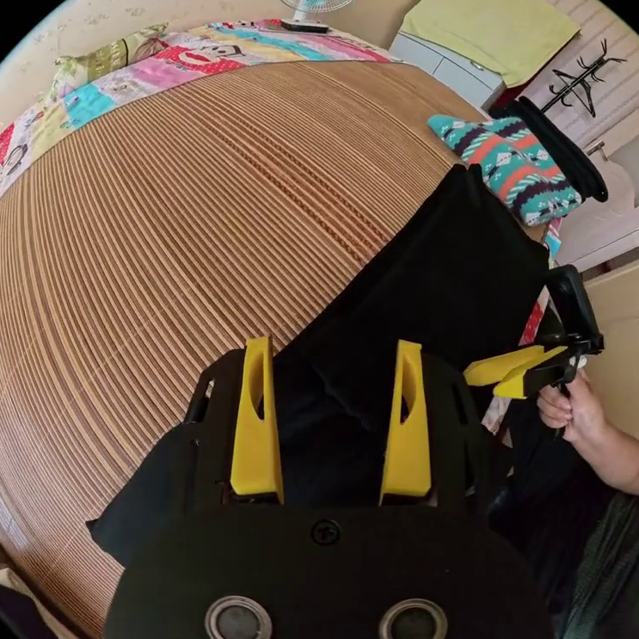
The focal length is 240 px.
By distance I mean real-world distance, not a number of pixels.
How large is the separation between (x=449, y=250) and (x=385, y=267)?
0.426 feet

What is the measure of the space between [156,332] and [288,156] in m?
0.320

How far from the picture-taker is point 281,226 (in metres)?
0.296

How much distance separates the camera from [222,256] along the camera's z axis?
0.265 metres

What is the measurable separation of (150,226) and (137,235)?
19 mm

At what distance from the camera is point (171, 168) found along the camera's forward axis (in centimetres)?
29.0

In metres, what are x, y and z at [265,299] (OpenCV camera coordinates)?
(-0.060, -0.022, 0.264)

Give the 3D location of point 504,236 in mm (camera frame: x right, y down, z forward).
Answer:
(383, -187, 401)

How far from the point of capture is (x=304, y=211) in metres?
0.312

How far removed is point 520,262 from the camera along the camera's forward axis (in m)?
0.391

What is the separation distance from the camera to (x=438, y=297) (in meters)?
0.305

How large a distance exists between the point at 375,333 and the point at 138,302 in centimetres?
27.1

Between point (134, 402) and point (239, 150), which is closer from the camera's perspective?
point (134, 402)

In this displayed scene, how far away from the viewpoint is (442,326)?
11.52 inches

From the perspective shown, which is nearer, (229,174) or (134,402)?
(134,402)

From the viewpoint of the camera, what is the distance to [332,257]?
11.78 inches

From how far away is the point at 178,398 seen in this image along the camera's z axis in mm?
206

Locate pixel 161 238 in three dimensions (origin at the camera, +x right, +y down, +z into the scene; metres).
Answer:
(-0.194, -0.102, 0.255)

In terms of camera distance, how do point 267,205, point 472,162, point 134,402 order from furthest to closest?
1. point 472,162
2. point 267,205
3. point 134,402

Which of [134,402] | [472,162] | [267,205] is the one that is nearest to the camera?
[134,402]

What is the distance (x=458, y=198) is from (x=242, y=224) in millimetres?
402

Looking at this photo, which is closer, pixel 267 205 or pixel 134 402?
pixel 134 402

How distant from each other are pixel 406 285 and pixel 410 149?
1.219 ft
